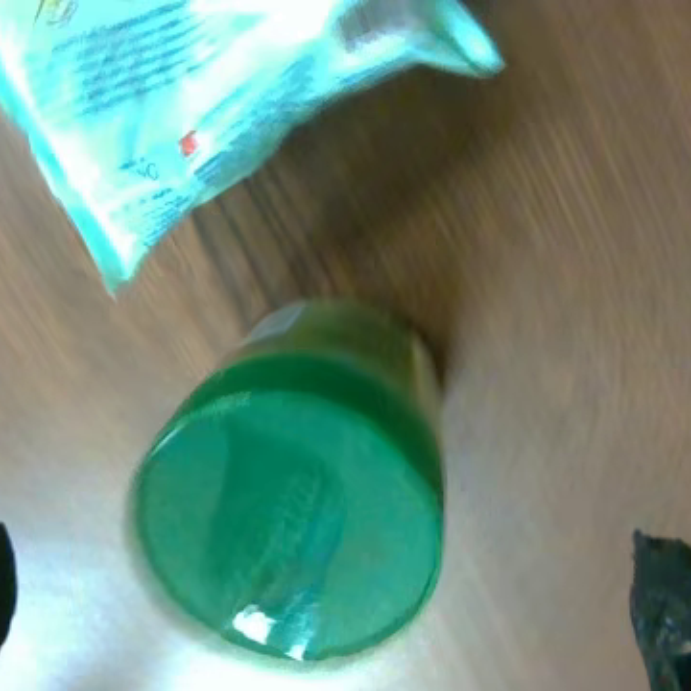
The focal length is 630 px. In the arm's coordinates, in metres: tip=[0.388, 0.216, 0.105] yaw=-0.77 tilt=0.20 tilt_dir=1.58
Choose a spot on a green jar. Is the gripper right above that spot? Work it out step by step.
Green jar: pixel (288, 500)
Where the gripper would land: (328, 477)
Error right in the picture: about -0.008 m
Error up in the picture: about -0.006 m
Picture right, in the arm's axes = (cos(yaw), sin(yaw)) = (cos(-0.77), sin(-0.77)) = (0.718, -0.696)
Picture up, in the arm's axes = (-sin(yaw), cos(yaw)) = (0.696, 0.718)
Move = error right * picture right + error up * picture up = -0.008 * (0.718, -0.696) + (-0.006) * (0.696, 0.718) = (-0.010, 0.001) m
Goal = tip + move = (0.388, 0.216) + (-0.010, 0.001) = (0.378, 0.217) m
Length of the move = sqrt((-0.010)^2 + 0.001^2) = 0.010 m
Lined up (within 0.02 m)? 0.010 < 0.02, so yes
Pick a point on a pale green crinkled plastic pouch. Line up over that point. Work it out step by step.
Pale green crinkled plastic pouch: pixel (156, 89)
Where the gripper would land: (328, 477)
Error right in the picture: about -0.048 m
Error up in the picture: about 0.076 m
Picture right, in the arm's axes = (cos(yaw), sin(yaw)) = (cos(-0.77), sin(-0.77)) = (0.718, -0.696)
Picture up, in the arm's axes = (-sin(yaw), cos(yaw)) = (0.696, 0.718)
Move = error right * picture right + error up * picture up = -0.048 * (0.718, -0.696) + 0.076 * (0.696, 0.718) = (0.018, 0.088) m
Goal = tip + move = (0.388, 0.216) + (0.018, 0.088) = (0.406, 0.304) m
Length of the move = sqrt(0.018^2 + 0.088^2) = 0.090 m
Lined up already (within 0.02 m)? 0.090 >= 0.02, so no
